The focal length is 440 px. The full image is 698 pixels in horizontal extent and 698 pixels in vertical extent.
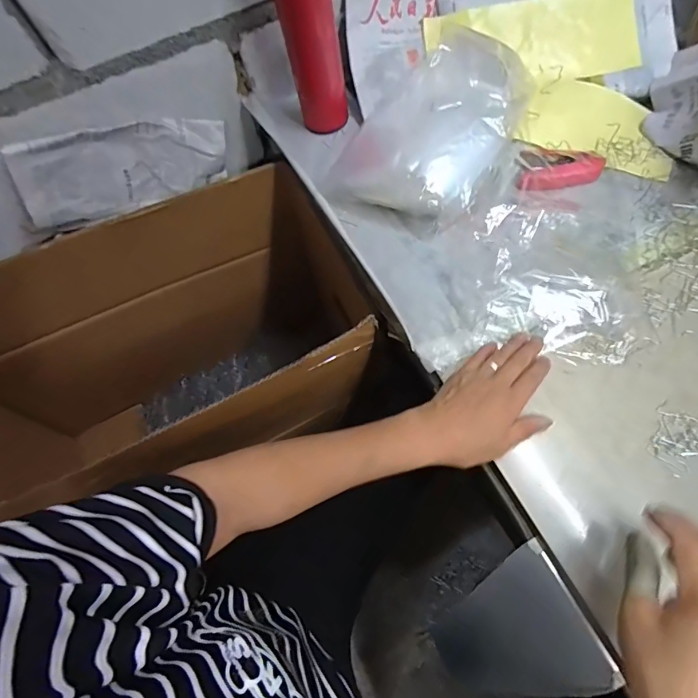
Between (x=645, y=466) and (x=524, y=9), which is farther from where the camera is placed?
(x=524, y=9)

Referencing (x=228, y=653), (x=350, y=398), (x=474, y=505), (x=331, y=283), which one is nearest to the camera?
(x=228, y=653)

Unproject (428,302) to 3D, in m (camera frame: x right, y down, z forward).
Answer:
(0.089, -0.051, 0.485)

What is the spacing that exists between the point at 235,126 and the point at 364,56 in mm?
218

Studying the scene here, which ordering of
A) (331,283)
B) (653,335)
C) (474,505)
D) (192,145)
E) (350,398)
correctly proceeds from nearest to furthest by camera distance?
1. (653,335)
2. (350,398)
3. (192,145)
4. (331,283)
5. (474,505)

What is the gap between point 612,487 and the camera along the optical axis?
1.243 ft

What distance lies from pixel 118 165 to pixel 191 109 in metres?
0.131

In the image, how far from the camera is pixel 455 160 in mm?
510

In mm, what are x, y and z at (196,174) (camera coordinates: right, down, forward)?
(-239, -274, 717)

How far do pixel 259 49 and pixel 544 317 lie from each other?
1.757ft

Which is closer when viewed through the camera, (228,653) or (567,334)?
(228,653)

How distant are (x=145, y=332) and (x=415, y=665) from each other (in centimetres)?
90.1

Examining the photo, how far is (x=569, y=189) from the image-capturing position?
1.742ft

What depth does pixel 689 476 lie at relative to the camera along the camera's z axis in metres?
0.370

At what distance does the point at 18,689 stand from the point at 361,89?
70.7 centimetres

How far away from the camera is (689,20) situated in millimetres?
627

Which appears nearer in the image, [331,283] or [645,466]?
[645,466]

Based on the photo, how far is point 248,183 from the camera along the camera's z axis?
2.219 feet

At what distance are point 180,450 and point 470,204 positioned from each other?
0.434 metres

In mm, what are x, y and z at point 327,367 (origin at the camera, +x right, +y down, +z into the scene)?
(-25, 24, 529)

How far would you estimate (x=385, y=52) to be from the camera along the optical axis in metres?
0.647

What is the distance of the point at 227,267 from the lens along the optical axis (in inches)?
30.81

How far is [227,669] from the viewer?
27.0 centimetres
